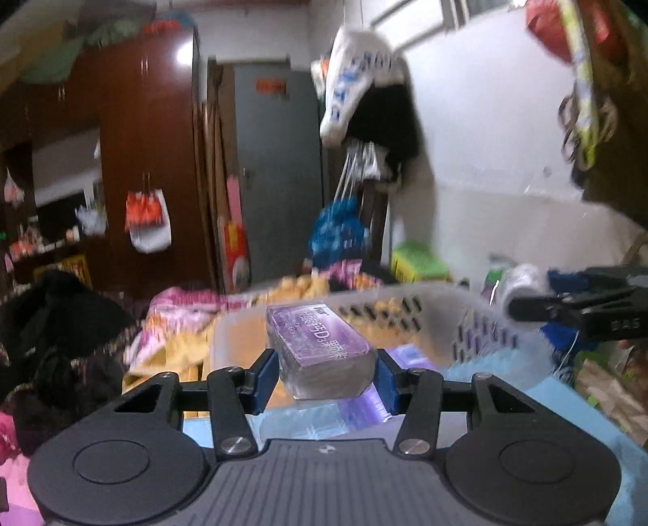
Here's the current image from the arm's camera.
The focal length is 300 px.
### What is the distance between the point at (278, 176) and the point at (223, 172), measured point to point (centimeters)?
47.3cm.

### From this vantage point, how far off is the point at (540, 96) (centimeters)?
58.7cm.

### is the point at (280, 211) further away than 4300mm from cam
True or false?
False.

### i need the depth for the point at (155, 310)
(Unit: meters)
1.048m.

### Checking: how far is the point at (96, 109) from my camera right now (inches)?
58.6in.

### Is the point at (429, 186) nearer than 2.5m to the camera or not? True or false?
True.

